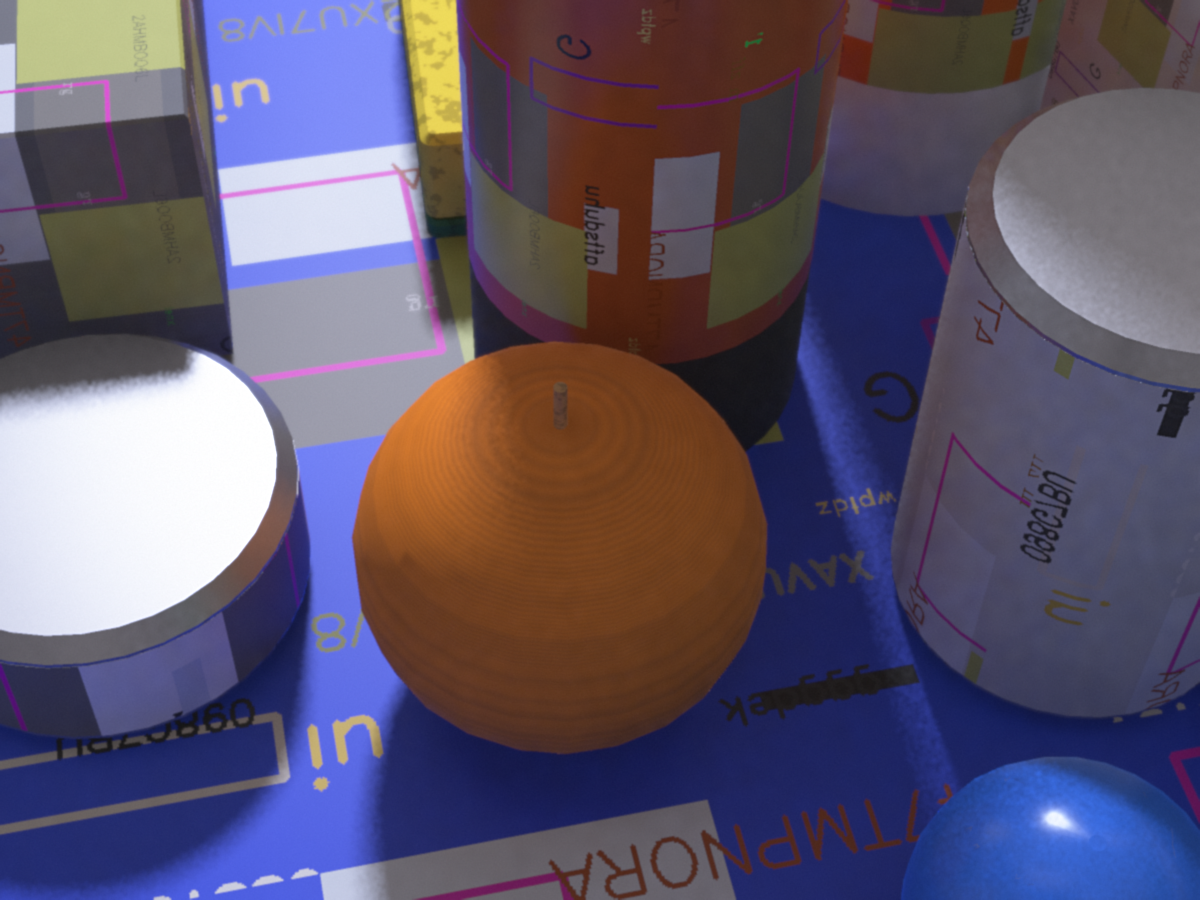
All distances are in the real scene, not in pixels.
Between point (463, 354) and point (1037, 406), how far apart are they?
0.17 metres

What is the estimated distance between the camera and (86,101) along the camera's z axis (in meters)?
0.41

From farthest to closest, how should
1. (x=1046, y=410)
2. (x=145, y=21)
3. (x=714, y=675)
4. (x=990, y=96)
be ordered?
(x=990, y=96) > (x=145, y=21) > (x=714, y=675) > (x=1046, y=410)

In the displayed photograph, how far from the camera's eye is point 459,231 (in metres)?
0.49

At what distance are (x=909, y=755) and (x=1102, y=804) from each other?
0.07 meters

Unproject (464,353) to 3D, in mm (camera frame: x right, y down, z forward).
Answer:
(-32, -23, 465)

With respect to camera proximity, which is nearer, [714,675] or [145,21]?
[714,675]

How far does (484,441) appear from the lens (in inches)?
13.95

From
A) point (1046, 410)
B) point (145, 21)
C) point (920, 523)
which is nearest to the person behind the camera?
point (1046, 410)

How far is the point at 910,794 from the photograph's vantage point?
392 mm

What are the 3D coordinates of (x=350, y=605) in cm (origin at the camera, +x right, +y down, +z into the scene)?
(-5.3, 3.3, 41.9)

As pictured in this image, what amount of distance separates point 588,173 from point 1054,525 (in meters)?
0.11

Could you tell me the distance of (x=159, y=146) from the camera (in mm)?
411

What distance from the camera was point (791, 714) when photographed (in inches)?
15.89

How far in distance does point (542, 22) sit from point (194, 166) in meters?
0.10

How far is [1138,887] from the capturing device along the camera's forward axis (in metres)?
0.32

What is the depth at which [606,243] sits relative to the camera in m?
0.38

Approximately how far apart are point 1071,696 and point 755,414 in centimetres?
9.5

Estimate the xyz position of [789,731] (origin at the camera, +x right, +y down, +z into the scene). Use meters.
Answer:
(0.039, 0.057, 0.401)

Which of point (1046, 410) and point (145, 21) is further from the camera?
point (145, 21)

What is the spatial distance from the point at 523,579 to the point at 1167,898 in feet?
0.39

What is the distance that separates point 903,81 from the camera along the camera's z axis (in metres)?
0.46
